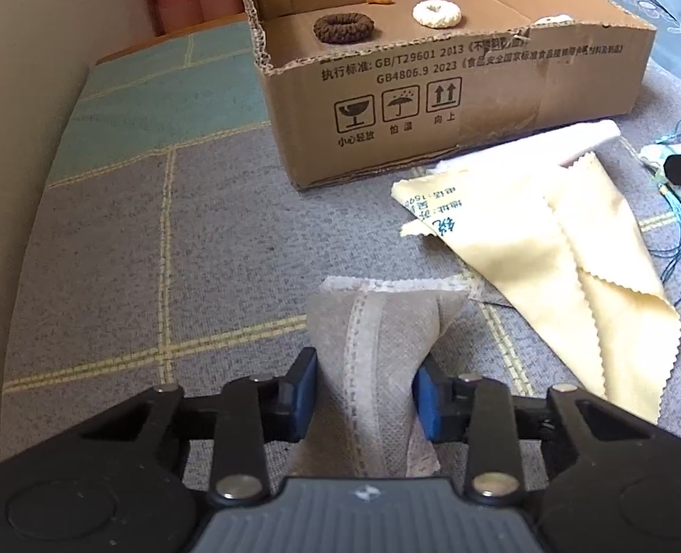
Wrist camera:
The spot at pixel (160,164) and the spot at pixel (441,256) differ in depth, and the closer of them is the spot at pixel (441,256).
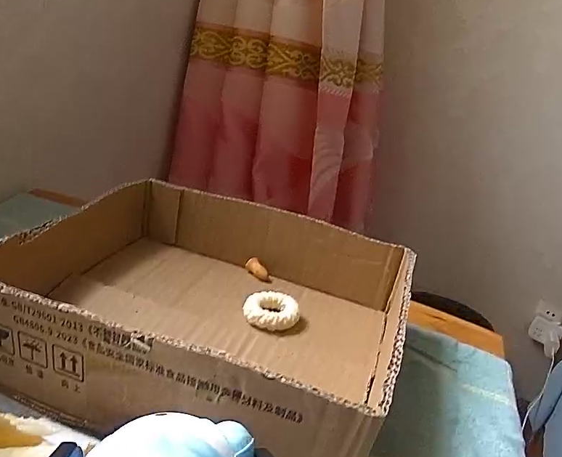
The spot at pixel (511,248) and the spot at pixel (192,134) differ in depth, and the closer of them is the spot at pixel (192,134).
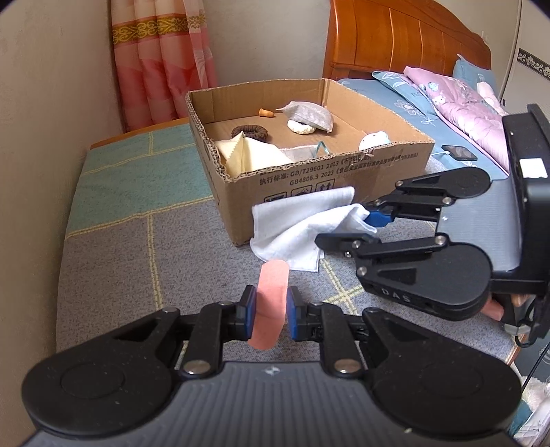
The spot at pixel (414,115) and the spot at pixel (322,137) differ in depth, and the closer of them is the spot at pixel (322,137).
